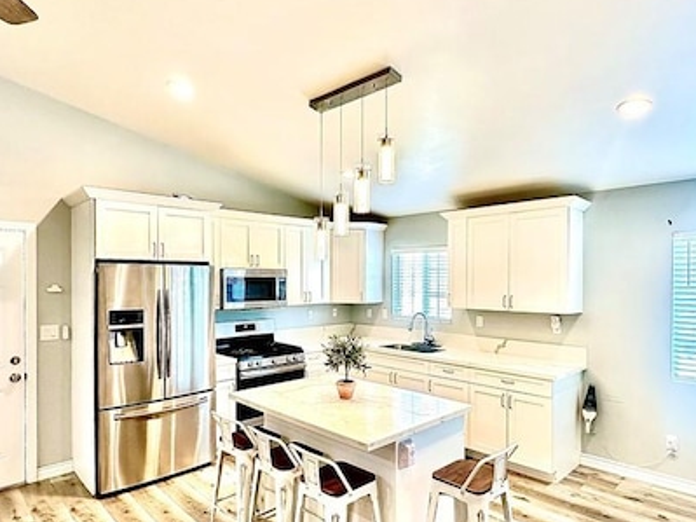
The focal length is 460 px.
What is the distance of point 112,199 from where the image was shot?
3.74 meters

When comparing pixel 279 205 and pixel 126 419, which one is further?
pixel 279 205

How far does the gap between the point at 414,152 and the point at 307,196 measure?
2058 mm

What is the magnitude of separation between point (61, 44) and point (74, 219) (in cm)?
154

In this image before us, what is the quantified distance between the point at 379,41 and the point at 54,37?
2110 mm

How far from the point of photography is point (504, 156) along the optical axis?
3572 mm

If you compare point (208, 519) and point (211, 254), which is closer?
point (208, 519)

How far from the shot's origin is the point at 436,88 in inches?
110

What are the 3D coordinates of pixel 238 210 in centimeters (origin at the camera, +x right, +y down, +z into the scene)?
(-115, -53, 501)

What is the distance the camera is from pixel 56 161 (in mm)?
4080

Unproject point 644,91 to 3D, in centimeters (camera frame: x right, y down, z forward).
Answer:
(161, -91, 244)

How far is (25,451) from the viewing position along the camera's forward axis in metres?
3.90

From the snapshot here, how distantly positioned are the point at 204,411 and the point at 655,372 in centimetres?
386

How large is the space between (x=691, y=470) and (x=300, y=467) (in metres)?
3.16

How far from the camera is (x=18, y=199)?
12.9 ft

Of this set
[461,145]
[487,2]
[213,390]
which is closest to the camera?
[487,2]

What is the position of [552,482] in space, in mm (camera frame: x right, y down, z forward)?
(1693, 1833, 3611)

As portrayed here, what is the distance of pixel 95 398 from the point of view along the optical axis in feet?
11.9

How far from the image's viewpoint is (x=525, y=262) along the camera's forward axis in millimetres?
4090

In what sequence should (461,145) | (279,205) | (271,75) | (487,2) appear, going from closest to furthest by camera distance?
(487,2) < (271,75) < (461,145) < (279,205)

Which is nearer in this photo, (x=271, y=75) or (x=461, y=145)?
(x=271, y=75)

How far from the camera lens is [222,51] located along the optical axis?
282 cm

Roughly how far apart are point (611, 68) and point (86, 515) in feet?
14.4
